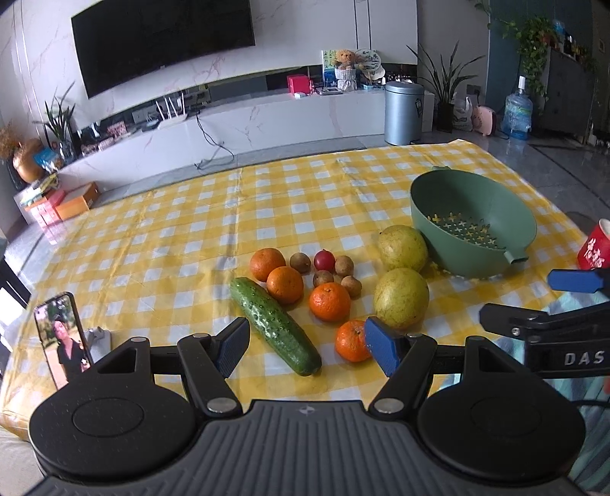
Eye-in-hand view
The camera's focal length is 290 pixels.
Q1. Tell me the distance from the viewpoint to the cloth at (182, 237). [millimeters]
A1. 467 mm.

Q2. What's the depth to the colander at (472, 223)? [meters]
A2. 0.423 m.

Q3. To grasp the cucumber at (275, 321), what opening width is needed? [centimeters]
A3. 3.7 cm.

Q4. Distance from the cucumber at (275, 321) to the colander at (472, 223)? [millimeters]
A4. 363 mm.

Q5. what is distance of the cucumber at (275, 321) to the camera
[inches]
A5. 11.3 in.

